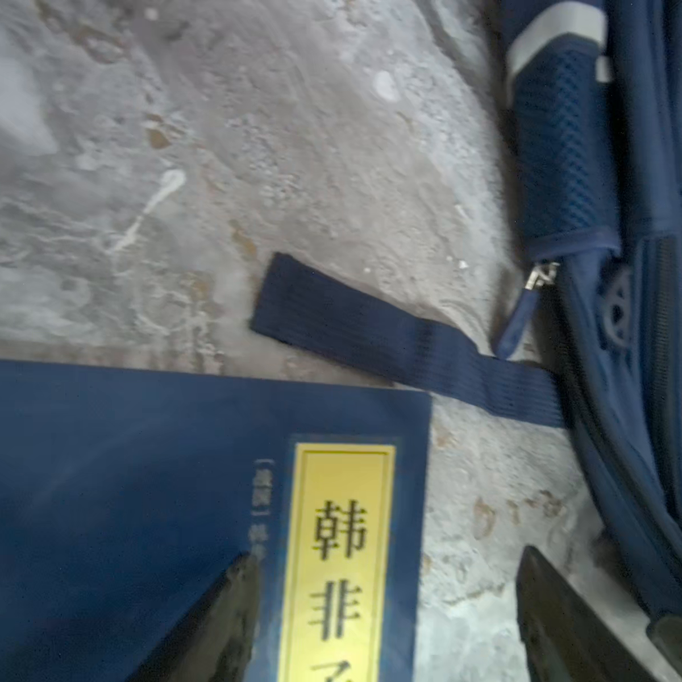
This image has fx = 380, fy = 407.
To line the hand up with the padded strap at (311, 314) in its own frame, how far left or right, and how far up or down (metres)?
0.023 left; 0.041 up
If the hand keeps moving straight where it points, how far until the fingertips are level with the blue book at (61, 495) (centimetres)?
0.7
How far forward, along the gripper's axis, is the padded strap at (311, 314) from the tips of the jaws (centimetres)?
5.7
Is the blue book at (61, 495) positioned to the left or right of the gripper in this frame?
left
